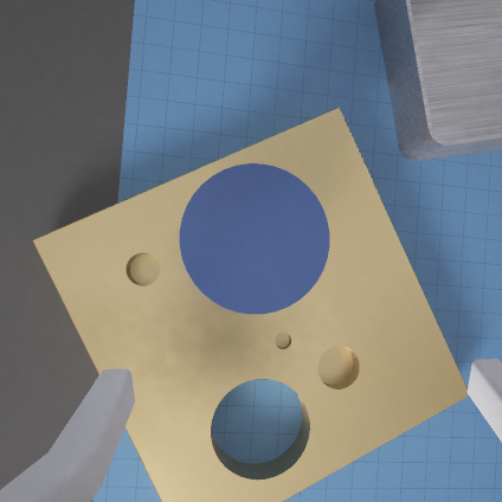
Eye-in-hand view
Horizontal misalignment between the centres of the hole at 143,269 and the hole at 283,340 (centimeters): 7.4
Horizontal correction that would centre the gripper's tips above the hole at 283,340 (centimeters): 1.3
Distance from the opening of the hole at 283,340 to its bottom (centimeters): 0.5
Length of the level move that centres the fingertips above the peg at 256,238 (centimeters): 4.0
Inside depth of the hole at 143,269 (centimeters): 1.2
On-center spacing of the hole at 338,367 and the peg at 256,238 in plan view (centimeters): 7.5
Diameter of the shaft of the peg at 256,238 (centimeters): 5.0
